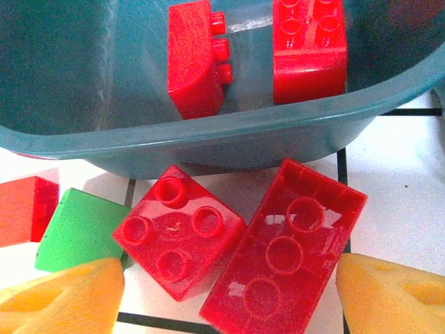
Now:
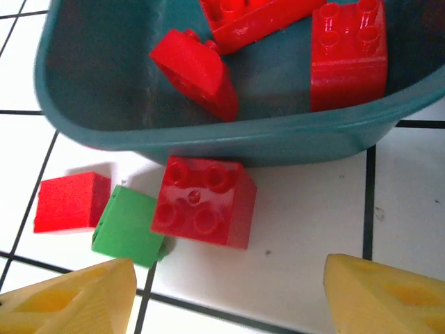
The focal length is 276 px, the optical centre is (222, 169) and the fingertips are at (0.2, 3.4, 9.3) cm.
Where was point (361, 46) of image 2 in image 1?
[322, 36]
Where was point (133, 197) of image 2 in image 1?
[86, 202]
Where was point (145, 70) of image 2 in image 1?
[97, 71]
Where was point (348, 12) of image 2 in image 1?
[308, 2]
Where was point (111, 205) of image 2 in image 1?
[60, 213]
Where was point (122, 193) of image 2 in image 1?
[73, 197]
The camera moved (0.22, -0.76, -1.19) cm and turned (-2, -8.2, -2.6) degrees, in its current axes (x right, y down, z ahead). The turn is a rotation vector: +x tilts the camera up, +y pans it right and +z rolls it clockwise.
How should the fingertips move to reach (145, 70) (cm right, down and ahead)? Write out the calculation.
Same point in image 1: (97, 71)
Lens distortion: small
Corrected for the turn = (97, 71) rotated by (2, 8.2, 2.6) degrees = (145, 61)
Disparity in y = 61 - 70 = -9 px, too small to triangulate
Estimated depth ~ 17.3 cm
Right of the camera = (x - centre x) * depth / focal length = (145 - 222) * 17.3 / 276 = -4.8 cm
Down from the camera = (y - centre y) * depth / focal length = (70 - 169) * 17.3 / 276 = -6.2 cm
Offset = (right, down, depth) - fingertips = (-4.8, -6.2, 17.3) - (0.2, 3.4, 9.3) = (-5.0, -9.6, 8.0) cm
If I closed now, would that point be between the fingertips? no
